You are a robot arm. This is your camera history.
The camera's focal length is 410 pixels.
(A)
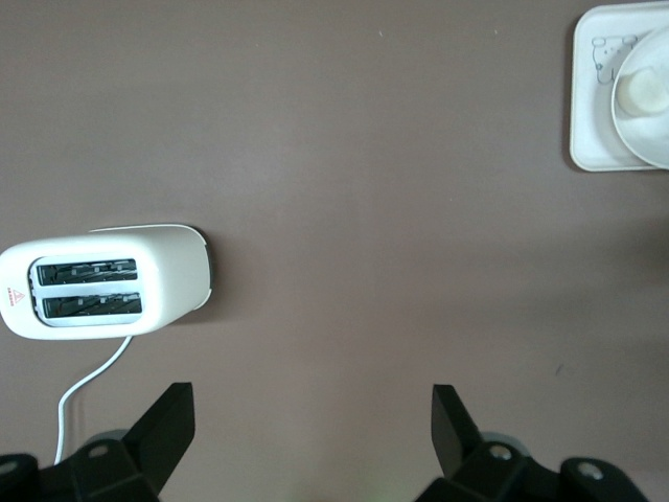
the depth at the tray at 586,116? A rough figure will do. 57 cm
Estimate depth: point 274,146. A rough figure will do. 61 cm
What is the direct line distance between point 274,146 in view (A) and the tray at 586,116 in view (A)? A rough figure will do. 45 cm
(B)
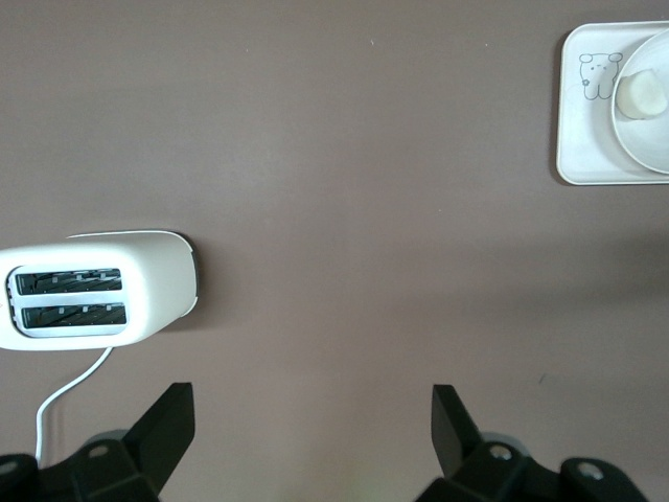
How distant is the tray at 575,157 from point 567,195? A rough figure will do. 5 cm
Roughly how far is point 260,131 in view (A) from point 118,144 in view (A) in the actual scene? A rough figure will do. 23 cm
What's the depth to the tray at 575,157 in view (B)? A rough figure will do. 59 cm
